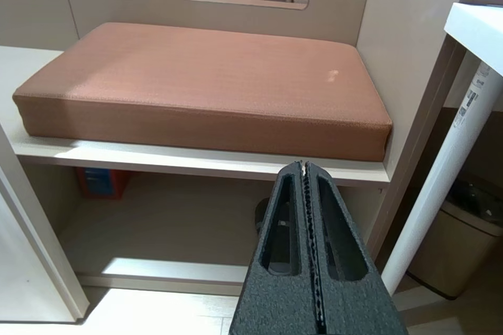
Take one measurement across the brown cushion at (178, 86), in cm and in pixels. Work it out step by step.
Physical size ~ 65.9 cm
Endpoints: (32, 76), (382, 102)
Apparent size = sqrt((382 - 32)**2 + (102 - 76)**2) = 351 px
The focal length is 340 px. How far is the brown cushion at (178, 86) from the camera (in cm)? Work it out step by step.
Depth = focal length * physical size / apparent size = 340 * 65.9 / 351 = 63.8 cm
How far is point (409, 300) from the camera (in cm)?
91.2
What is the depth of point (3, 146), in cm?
52.8
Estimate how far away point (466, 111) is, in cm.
45.0
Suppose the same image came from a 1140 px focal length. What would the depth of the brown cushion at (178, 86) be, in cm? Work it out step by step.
Depth = focal length * physical size / apparent size = 1140 * 65.9 / 351 = 214.0 cm
